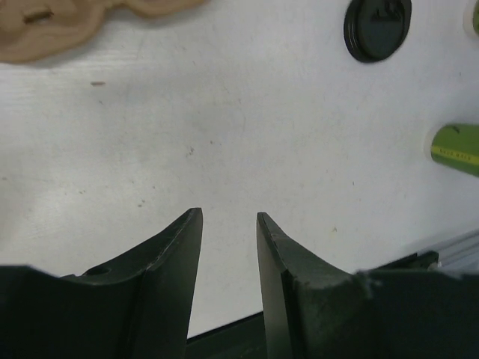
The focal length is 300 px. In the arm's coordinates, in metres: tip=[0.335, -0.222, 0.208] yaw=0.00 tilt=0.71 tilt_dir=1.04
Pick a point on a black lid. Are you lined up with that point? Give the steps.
Black lid: pixel (376, 24)
Going straight down, the gripper lands at: (164, 150)
Gap right in the picture ≈ 0.258 m
Gap up in the picture ≈ 0.142 m
Picture right, in the arm's axes = (cos(yaw), sin(yaw)) = (cos(0.00), sin(0.00)) = (1.000, 0.000)
Picture up, in the arm's axes = (-sin(yaw), cos(yaw)) = (0.000, 1.000)
Move = gap right × picture right + gap up × picture up = 0.258 × (1.000, 0.000) + 0.142 × (0.000, 1.000) = (0.258, 0.142) m
Goal = tip + move = (0.335, -0.222) + (0.258, 0.142) = (0.593, -0.080) m
Distance to move = √(0.258² + 0.142²) = 0.294 m
Lined up (within 0.02 m)? 0.294 ≥ 0.02, so no
